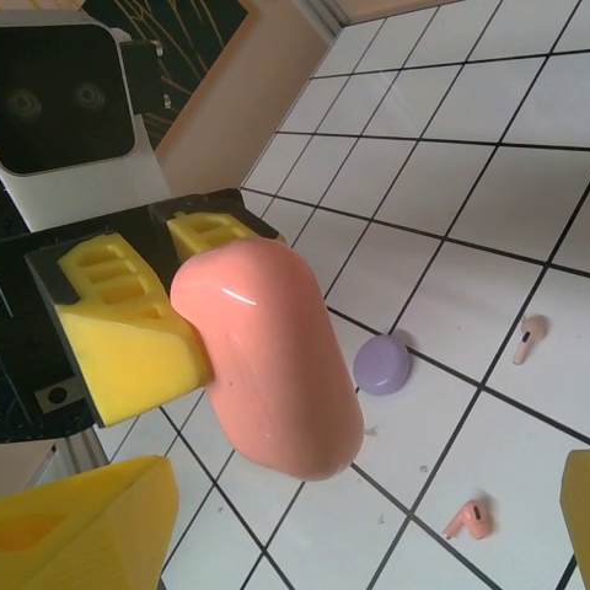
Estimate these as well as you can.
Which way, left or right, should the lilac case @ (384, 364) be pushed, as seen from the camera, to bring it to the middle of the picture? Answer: left
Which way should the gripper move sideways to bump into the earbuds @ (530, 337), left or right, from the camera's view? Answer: right
